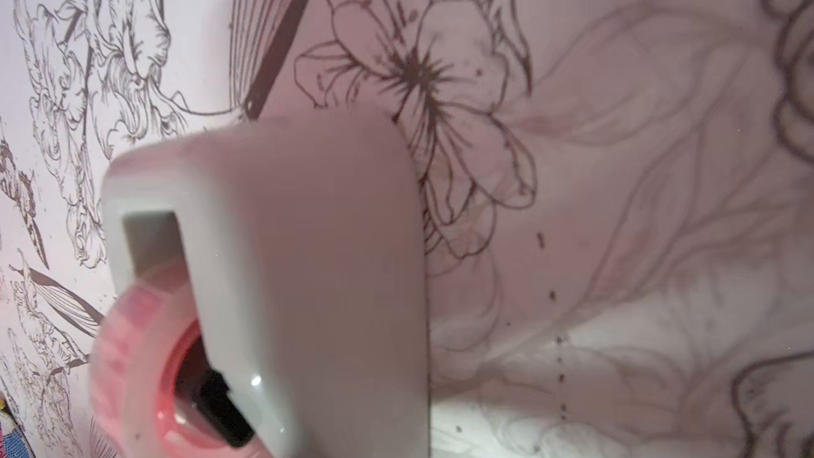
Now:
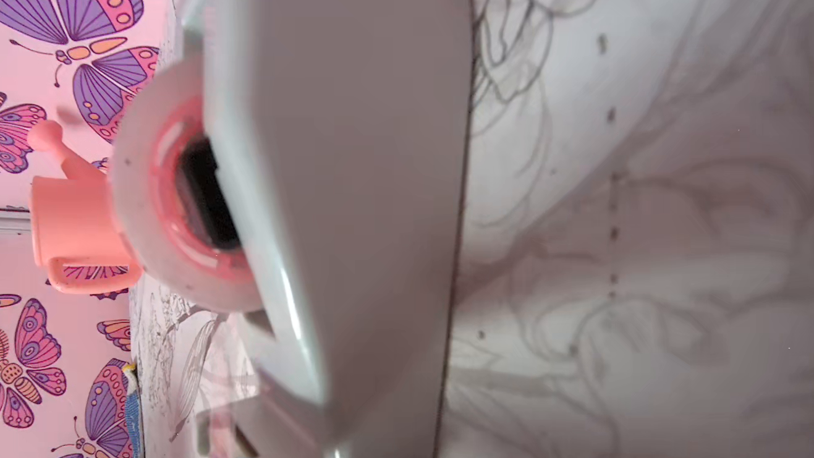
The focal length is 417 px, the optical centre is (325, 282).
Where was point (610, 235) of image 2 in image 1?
[559, 378]
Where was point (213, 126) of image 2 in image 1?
[227, 369]
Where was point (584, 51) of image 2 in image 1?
[526, 240]
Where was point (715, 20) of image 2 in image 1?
[625, 253]
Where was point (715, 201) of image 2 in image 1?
[630, 372]
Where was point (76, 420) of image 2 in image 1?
out of view
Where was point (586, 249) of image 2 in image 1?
[540, 384]
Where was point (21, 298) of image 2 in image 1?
out of view
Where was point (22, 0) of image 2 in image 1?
out of view
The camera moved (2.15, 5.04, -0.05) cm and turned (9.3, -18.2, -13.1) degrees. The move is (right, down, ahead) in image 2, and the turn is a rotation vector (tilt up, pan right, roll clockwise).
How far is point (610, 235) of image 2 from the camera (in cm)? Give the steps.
Match in image 1: (559, 378)
Lens distortion: small
Without the rotation = (559, 378) rotated by (-9.3, 18.2, 13.1) degrees = (757, 583)
Disparity in y = 583 - 235 = 348 px
Pixels from centre = 583 - 282 = 301 px
Depth = (focal length · move down - pixels from centre · move ahead) / disparity = (417 · 5.04 - 301 · (-0.05)) / 348 = (2101.68 - (-15.05)) / 348 = 2116.73 / 348 = 6.1 cm
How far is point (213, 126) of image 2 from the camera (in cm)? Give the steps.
Match in image 1: (227, 369)
Lens distortion: small, but non-square pixels can throw off triangulation
Depth ≈ 7.2 cm
